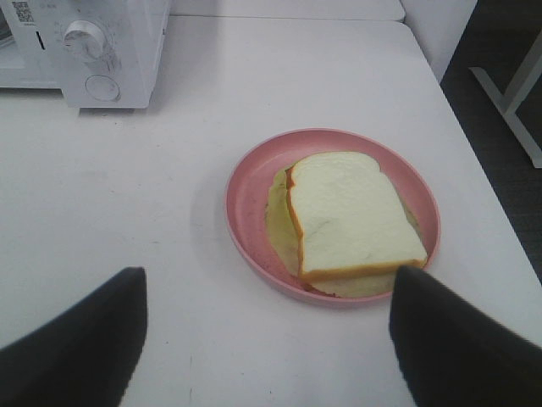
left or right from the gripper to the pink plate at (251, 180) ... left
left or right from the gripper to the microwave at (95, 50) ... left
left or right from the gripper to the round button at (102, 88) ... left
forward end effector travel left to the round button at (102, 88) ... 39.1 cm
forward end effector travel left to the microwave at (95, 50) ... 34.8 cm
